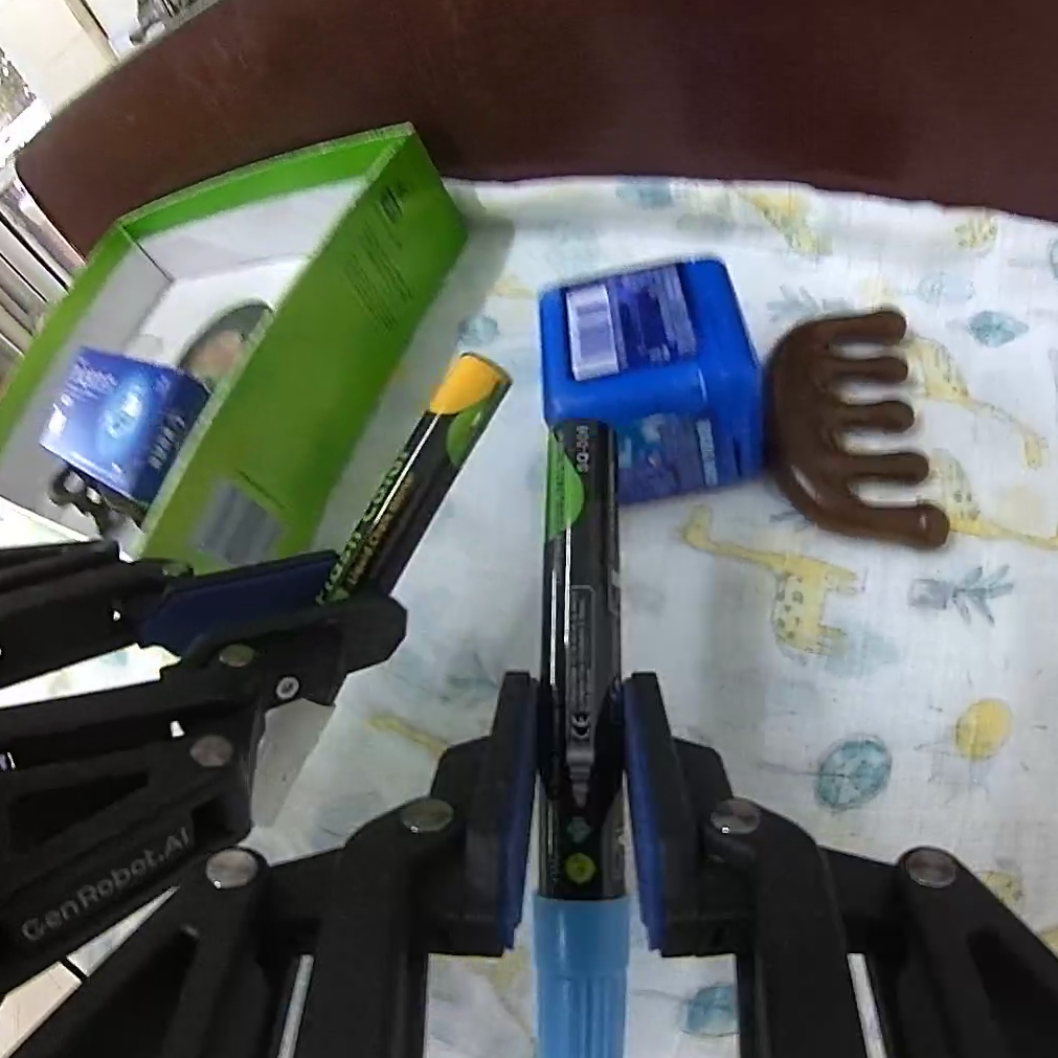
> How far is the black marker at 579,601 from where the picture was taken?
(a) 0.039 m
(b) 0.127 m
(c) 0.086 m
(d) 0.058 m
b
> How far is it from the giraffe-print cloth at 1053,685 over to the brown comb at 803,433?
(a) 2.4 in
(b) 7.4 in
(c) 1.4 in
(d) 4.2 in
d
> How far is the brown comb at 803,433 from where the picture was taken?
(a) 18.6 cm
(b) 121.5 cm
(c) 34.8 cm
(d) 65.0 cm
a
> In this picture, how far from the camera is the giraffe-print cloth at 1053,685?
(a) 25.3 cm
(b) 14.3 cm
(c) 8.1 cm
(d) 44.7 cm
b
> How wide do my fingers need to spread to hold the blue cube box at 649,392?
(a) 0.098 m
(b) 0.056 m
b
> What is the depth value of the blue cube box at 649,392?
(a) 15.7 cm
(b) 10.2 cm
a
